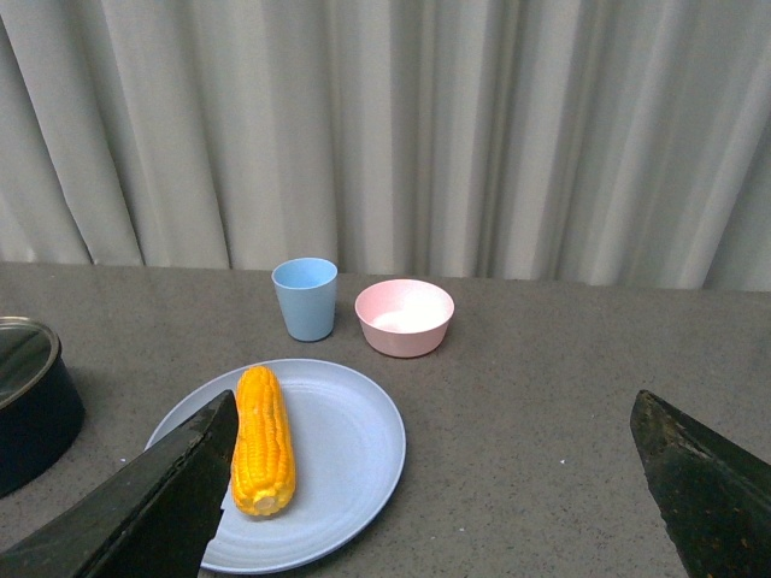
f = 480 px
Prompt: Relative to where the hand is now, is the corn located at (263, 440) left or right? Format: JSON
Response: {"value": "left"}

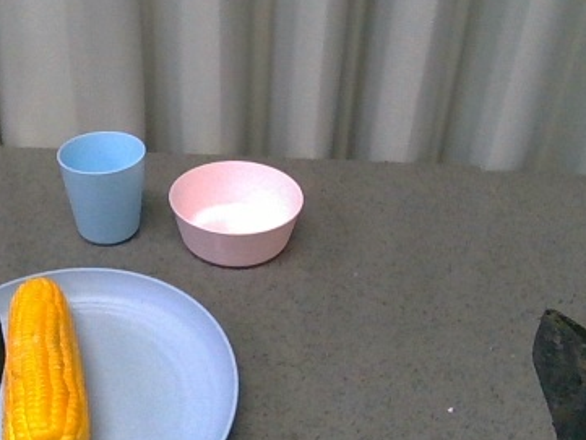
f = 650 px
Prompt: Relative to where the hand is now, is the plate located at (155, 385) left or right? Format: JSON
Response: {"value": "left"}

